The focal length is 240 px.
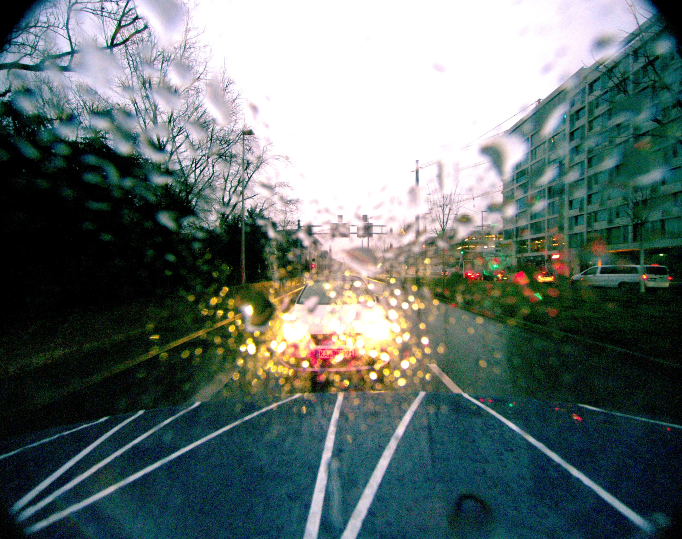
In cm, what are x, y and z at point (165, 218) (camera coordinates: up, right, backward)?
(178, -591, -798)

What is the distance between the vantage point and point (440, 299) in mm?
11358

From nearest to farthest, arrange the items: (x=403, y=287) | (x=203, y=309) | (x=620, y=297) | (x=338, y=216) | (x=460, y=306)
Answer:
(x=203, y=309) < (x=460, y=306) < (x=620, y=297) < (x=403, y=287) < (x=338, y=216)

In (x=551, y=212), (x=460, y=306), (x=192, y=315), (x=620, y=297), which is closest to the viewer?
(x=192, y=315)

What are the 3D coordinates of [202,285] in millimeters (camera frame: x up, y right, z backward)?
(-678, -7157, -12253)

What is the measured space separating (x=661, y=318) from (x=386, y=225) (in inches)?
914

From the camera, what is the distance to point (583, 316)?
7331 millimetres

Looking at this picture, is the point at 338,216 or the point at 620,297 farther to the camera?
the point at 338,216

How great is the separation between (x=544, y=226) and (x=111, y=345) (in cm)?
6255

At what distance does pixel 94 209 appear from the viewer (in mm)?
7544

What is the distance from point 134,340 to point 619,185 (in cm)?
5254

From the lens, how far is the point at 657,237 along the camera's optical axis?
2874 cm

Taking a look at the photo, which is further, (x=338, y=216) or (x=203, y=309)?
(x=338, y=216)

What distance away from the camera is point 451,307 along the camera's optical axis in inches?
381

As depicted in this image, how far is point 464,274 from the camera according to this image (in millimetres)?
33823

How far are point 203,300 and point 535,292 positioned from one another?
17.2 meters

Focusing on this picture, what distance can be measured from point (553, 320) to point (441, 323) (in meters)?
3.09

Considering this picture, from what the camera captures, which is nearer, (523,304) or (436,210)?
(523,304)

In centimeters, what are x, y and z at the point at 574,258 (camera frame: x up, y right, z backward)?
(241, 3985, -4115)

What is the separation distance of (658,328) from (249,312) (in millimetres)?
11916

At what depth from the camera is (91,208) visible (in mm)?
7613

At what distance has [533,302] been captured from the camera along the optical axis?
1047 cm

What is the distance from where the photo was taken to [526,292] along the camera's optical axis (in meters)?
14.1
